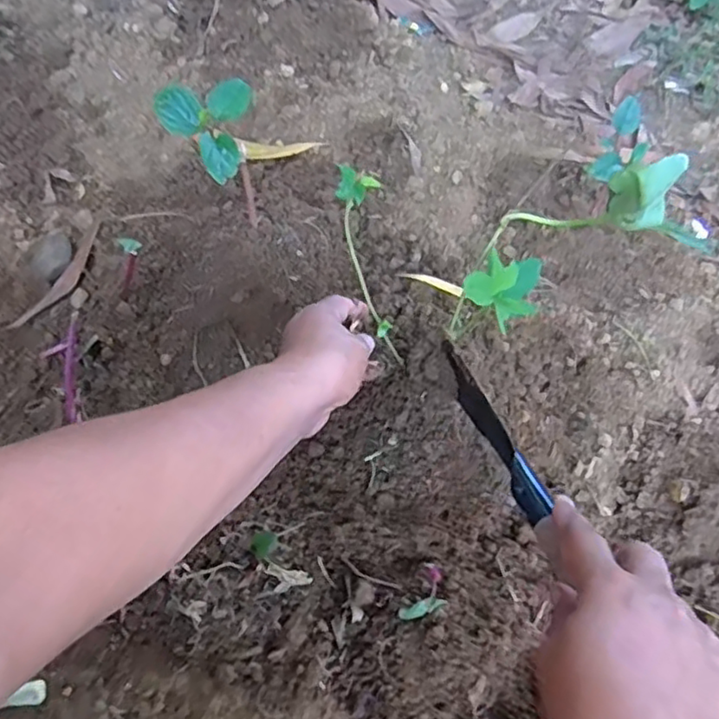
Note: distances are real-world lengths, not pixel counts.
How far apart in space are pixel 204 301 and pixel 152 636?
0.906ft

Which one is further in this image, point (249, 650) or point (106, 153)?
point (106, 153)

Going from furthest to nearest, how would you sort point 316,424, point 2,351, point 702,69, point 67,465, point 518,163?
point 702,69 > point 518,163 > point 2,351 > point 316,424 > point 67,465

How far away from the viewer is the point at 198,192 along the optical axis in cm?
66.2

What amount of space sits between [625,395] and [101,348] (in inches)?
18.48

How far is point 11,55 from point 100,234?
0.27 m

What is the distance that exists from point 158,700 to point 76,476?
1.016 ft

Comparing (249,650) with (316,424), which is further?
(249,650)

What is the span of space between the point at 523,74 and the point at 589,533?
0.65 metres

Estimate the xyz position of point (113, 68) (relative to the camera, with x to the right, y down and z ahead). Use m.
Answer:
(-0.287, -0.339, 0.753)

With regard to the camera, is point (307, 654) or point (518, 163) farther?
point (518, 163)

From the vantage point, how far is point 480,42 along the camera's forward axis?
2.752ft

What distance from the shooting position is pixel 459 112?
2.410ft

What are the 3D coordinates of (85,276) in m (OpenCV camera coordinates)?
(-0.262, -0.079, 0.618)

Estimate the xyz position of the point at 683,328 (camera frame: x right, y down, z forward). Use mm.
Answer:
(310, -29, 619)

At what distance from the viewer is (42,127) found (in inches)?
27.66

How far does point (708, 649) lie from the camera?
10.84 inches

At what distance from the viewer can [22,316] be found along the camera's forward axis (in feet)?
2.02

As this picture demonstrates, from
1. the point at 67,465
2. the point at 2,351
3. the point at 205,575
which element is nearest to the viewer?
the point at 67,465

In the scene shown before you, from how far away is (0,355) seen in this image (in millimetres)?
603

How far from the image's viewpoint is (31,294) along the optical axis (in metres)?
0.63

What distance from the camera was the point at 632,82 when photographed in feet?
2.58

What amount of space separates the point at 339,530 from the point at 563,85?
0.61m
